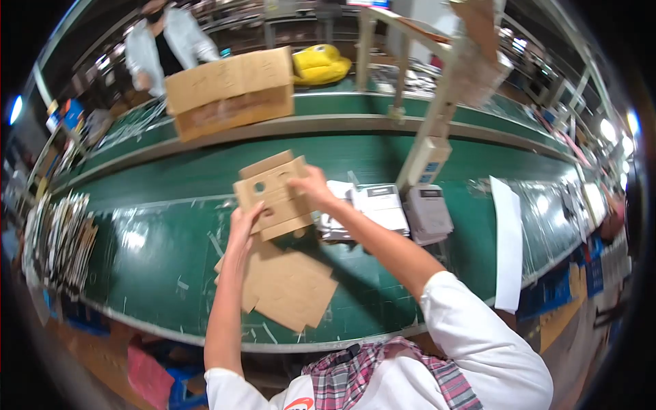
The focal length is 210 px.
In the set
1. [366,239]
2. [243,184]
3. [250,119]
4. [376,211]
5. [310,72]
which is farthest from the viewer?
[310,72]

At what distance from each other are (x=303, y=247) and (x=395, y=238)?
0.787 ft

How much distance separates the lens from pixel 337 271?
476 millimetres

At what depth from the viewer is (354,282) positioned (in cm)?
46.3

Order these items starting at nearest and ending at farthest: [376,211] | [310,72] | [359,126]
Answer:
1. [376,211]
2. [359,126]
3. [310,72]

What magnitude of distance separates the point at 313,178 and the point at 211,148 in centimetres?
42.1

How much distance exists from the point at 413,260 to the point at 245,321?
0.387 metres

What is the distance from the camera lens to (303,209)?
44.9 centimetres

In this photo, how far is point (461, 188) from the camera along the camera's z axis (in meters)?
0.575

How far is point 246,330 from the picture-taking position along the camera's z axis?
1.333 ft

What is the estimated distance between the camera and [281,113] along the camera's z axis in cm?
61.4

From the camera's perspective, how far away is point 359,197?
50.0cm

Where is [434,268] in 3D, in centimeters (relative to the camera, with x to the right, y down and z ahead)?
(18.6, 9.9, 30.1)

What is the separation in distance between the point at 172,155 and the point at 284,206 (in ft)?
1.617

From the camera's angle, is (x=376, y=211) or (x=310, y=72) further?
(x=310, y=72)

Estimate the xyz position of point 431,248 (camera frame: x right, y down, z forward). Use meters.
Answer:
(0.297, 0.108, 0.507)

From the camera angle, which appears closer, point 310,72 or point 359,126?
point 359,126

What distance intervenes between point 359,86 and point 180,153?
0.770 m

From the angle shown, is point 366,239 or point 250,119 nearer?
point 366,239

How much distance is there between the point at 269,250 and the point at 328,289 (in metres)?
0.169

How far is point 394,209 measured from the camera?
488 millimetres

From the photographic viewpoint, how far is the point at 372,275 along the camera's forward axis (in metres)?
0.473

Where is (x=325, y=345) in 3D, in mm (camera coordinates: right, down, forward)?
(8, 300, 390)
